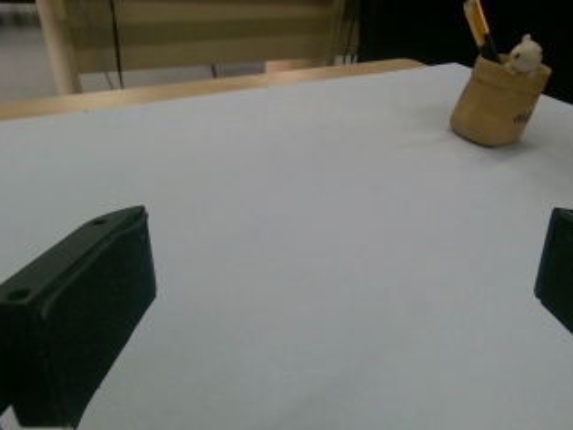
Of point x=480, y=169 and point x=403, y=235, the more remote from the camera is point x=480, y=169.
Of point x=142, y=197 and point x=509, y=285, the more remote from the camera is point x=142, y=197.
From the lens, point x=18, y=70 is about 88.6 in away.
The distance from the camera to point x=332, y=181 comes out to 12.2 in.
From point x=142, y=197 to point x=509, y=285 it is 9.5 in.
Point x=317, y=373 sits 6.8 in from the camera.
The real-world distance between point x=317, y=373 and point x=480, y=169 is approximately 10.6 in.
